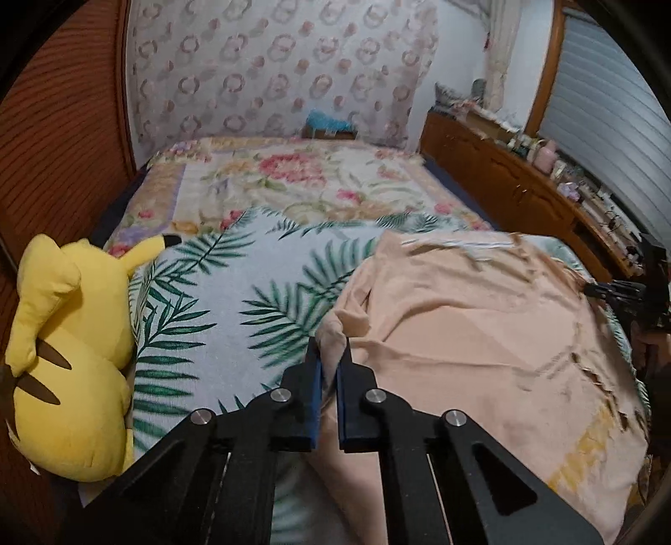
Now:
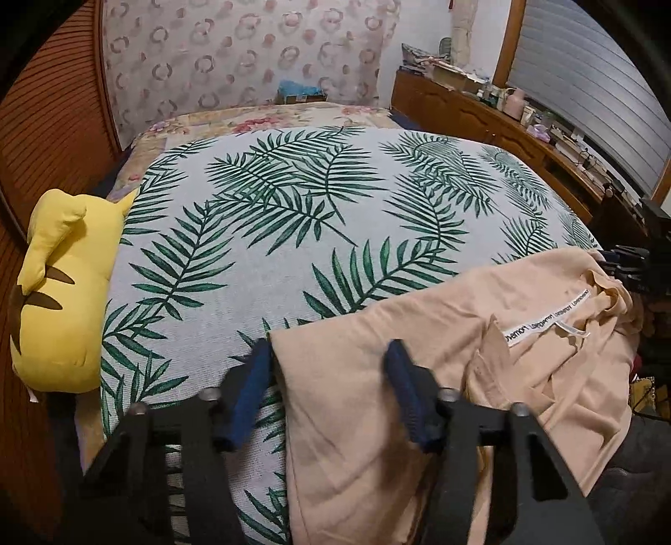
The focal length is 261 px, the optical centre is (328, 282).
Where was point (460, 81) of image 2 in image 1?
[493, 129]
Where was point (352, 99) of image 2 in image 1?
[381, 137]
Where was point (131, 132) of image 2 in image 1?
[151, 145]
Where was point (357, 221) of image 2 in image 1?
hidden
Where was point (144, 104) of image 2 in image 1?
[167, 117]
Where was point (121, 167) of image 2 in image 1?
[132, 195]
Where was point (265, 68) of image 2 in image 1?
[296, 95]
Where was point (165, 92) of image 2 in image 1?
[190, 108]
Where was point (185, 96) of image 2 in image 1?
[210, 115]
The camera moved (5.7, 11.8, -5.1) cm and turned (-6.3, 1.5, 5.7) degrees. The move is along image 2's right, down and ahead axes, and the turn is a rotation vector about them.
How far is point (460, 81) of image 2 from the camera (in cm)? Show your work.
Match in image 1: (493, 129)
Lens distortion: too large to triangulate
Depth ~ 120.1 cm
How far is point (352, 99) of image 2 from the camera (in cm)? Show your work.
Match in image 1: (381, 137)
Lens distortion: too large to triangulate
Depth ~ 173.3 cm
